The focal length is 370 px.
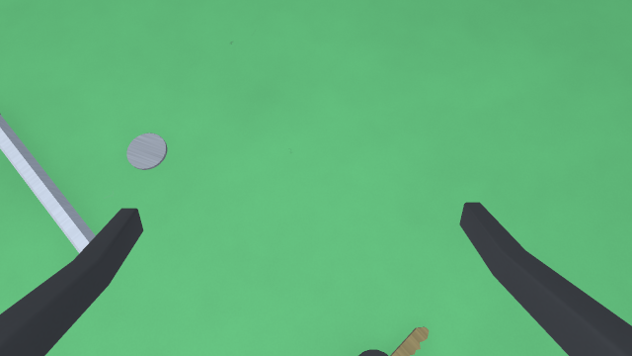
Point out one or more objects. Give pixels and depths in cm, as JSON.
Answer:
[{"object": "pencil", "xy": [44, 188], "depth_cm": 17.9}, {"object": "coin", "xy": [146, 151], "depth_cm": 19.3}]

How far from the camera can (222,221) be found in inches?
7.16

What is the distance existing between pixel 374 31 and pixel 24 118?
205mm

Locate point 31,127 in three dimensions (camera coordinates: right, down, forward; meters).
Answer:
(-0.156, -0.028, 0.202)

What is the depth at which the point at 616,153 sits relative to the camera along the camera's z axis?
19.1 centimetres

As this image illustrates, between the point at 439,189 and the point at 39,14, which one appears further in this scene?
the point at 39,14

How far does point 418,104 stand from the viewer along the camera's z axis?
0.666 feet

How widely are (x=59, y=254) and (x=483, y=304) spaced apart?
201 mm

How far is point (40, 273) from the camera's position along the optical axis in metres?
0.17

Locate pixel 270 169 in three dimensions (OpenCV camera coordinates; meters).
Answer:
(-0.024, -0.004, 0.191)

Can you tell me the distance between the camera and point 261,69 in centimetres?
21.3

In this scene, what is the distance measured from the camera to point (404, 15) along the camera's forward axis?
22.5 cm

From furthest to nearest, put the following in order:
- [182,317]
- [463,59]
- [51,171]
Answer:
1. [463,59]
2. [51,171]
3. [182,317]

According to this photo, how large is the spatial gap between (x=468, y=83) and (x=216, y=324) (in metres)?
0.18

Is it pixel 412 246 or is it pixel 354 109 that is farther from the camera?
pixel 354 109

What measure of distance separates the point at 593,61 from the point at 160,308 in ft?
0.87

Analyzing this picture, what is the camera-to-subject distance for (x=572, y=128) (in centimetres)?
19.6

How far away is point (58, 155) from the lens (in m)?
0.20
